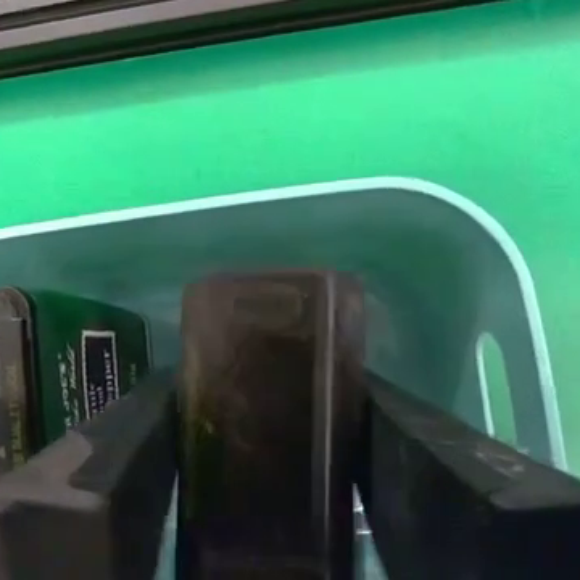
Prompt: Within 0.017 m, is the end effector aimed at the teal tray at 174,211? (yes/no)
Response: no

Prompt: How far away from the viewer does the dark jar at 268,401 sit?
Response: 0.084 m

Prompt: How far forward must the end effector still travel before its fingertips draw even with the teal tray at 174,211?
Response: 0.019 m

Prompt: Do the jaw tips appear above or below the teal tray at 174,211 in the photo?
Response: below

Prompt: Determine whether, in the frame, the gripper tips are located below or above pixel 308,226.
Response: below

